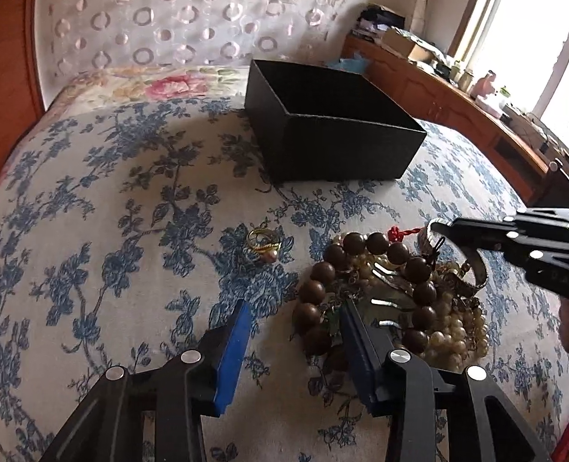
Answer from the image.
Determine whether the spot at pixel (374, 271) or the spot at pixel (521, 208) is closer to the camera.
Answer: spot at pixel (374, 271)
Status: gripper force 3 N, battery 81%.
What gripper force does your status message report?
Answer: 3 N
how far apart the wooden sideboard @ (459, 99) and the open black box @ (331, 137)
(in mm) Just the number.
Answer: 1430
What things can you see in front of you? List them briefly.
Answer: I can see an open black box, a pile of beaded jewellery, a small gold-coloured ring-like piece, a floral tablecloth, black and blue gripper fingers, and wooden furniture in the background.
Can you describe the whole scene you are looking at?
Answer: A table covered with a pale cloth in a blue floral pattern holds a heap of beaded jewellery, with an open black box behind it and a small gold-coloured piece lying to the left. My gripper fingers reach in from the bottom, and another dark mechanical part comes in from the right. Behind the table are a wooden cabinet with clutter on top and a bright window.
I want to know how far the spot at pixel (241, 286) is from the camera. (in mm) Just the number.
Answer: 138
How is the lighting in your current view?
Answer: Daylight from the right, dimmer on the left
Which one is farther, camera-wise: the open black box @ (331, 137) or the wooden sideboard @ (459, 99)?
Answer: wooden sideboard
